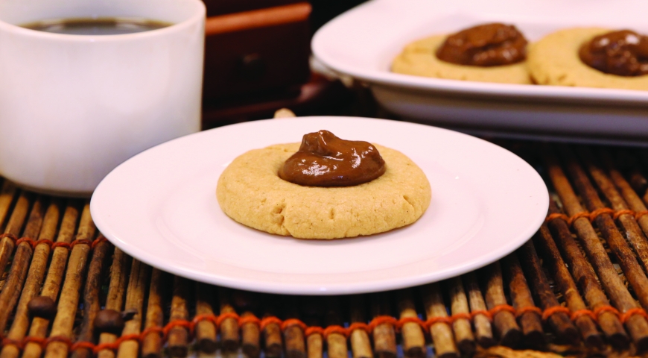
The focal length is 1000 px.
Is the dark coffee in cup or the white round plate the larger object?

the white round plate

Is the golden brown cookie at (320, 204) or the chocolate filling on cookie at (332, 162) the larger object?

the golden brown cookie

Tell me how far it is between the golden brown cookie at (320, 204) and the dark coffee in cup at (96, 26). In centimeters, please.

approximately 14.0 centimetres

